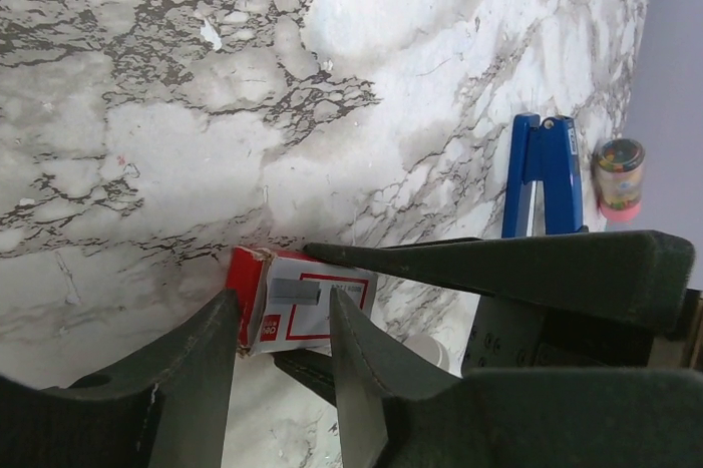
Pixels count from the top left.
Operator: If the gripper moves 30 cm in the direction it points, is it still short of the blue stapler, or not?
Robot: nope
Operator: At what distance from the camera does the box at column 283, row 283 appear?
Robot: about 15.9 cm
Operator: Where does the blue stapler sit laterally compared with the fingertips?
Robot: 18.2 cm right
